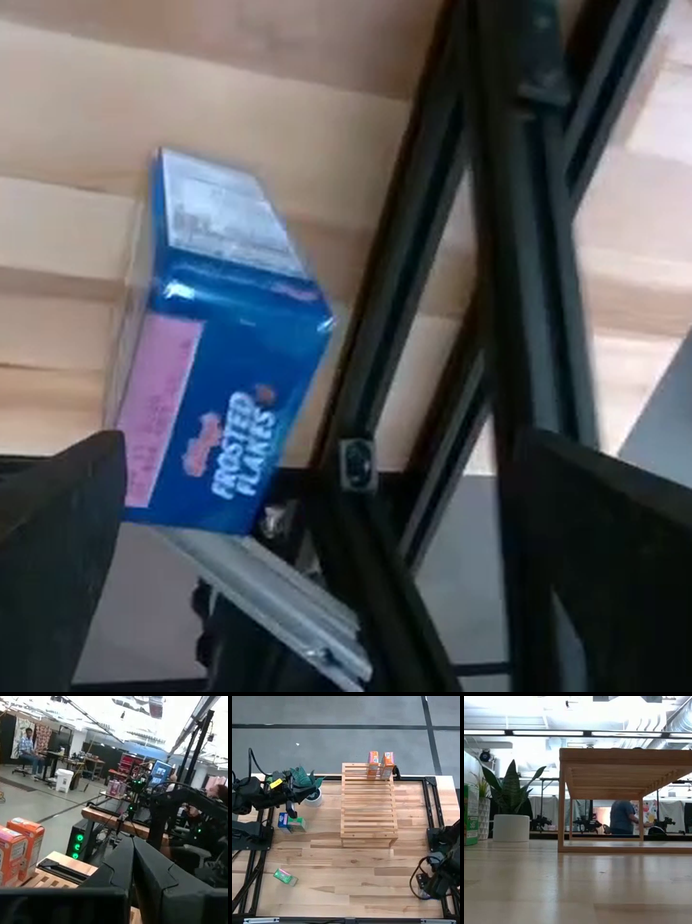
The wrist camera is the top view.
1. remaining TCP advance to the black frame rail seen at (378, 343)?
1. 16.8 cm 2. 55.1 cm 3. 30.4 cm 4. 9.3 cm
1
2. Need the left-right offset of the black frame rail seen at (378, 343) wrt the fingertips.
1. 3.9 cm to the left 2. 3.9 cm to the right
2
